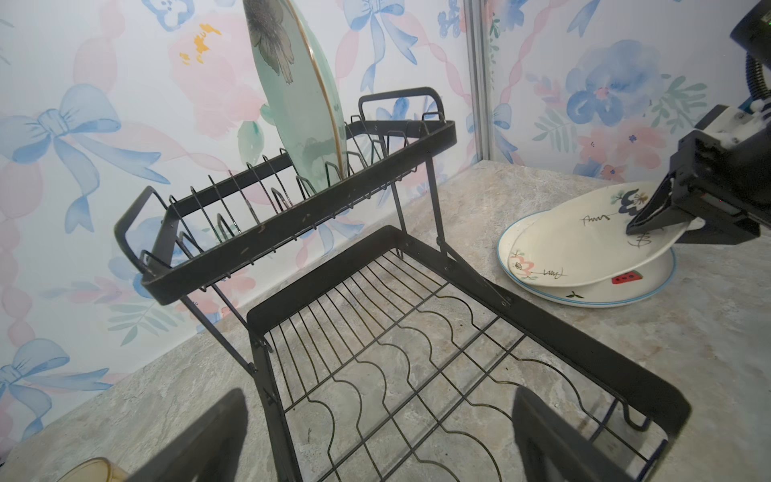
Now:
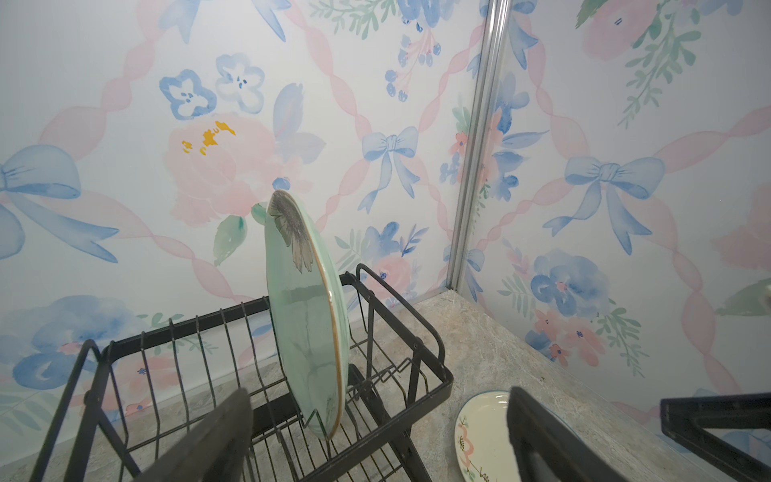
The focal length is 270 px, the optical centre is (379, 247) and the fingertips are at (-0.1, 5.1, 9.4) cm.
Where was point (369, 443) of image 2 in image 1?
[372, 170]
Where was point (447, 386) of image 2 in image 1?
[451, 129]
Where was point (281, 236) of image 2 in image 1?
[272, 66]
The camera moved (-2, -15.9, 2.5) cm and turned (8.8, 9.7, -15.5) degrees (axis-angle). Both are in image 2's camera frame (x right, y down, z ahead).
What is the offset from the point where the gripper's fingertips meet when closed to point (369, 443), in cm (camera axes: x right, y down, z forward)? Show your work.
Match in image 1: (372, 170)
Lens distortion: small, but non-square pixels can throw off triangulation
Depth by eye ≈ 19.6 cm
Right of the camera ≈ -0.7 cm
Down from the camera ≈ 13.3 cm
Offset = (right, down, depth) - fingertips = (-0.7, 13.3, 19.6) - (-0.1, 5.1, 9.4) = (-0.6, 8.2, 10.2) cm
Between the fingers? no
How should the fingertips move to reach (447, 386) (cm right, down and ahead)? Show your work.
Match in image 1: (451, 129)
Lens distortion: small, but non-square pixels can throw off triangulation
Depth by eye ≈ 23.7 cm
Right of the camera ≈ 6.0 cm
Down from the camera ≈ 11.4 cm
Offset = (right, down, depth) - fingertips = (6.0, 11.4, 23.7) - (-0.1, 5.1, 9.4) = (6.1, 6.3, 14.3) cm
Between the fingers? no
